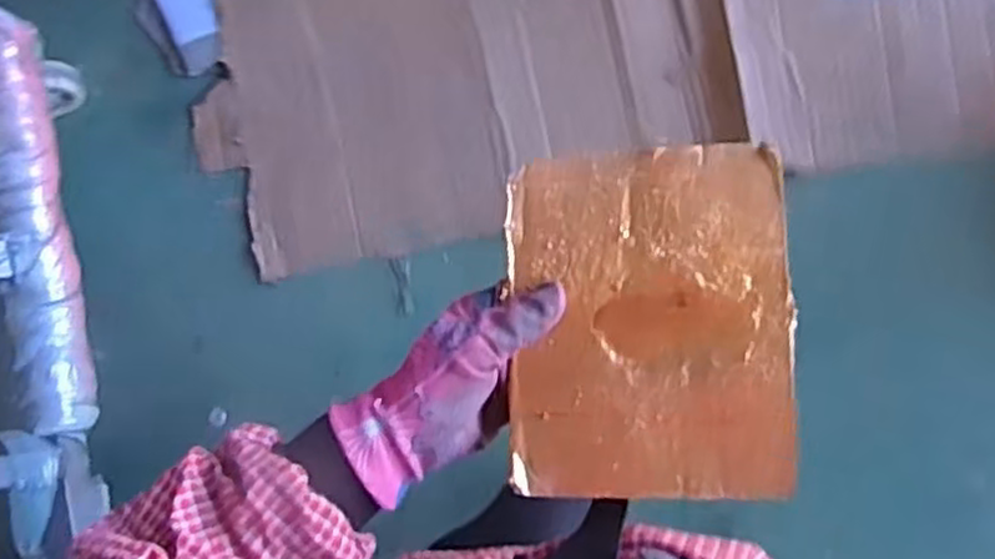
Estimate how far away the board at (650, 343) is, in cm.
43.8
